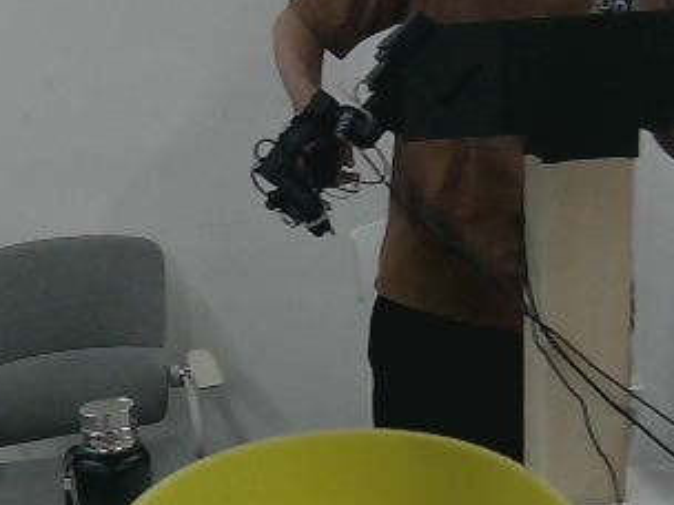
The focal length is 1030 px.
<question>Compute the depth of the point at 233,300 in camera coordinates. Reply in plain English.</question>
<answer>From the viewpoint of this photo, the point at 233,300 is 233.7 centimeters away.</answer>
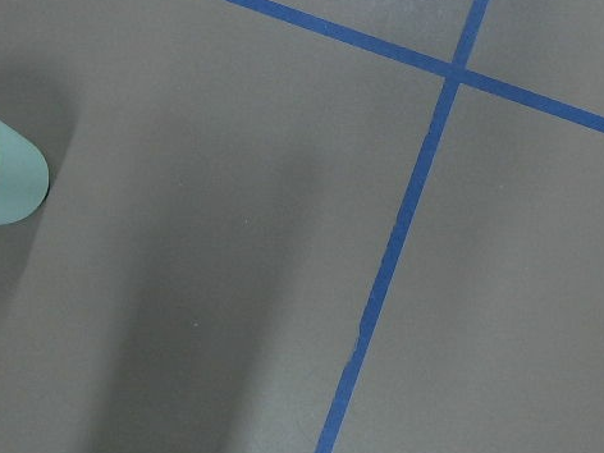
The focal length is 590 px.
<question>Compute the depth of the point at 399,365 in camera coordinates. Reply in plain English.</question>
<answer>From the viewpoint of this photo, the point at 399,365 is 38.4 centimeters away.</answer>
